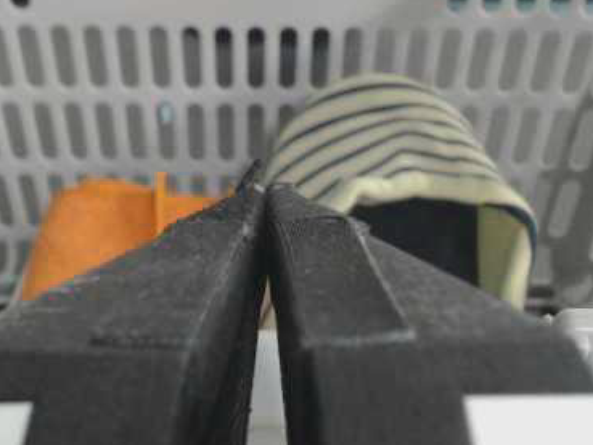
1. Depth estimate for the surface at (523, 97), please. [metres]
Around 0.514 metres.
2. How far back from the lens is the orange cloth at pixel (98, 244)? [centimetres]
I'd estimate 41.2 centimetres.
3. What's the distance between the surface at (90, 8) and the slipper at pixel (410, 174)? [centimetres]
About 17.2 centimetres, straight-line.
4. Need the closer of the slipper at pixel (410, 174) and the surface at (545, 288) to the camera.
The slipper at pixel (410, 174) is closest.
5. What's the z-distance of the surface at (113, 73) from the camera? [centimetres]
49.6 centimetres or so.
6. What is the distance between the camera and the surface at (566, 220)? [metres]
Estimated at 0.557 metres.
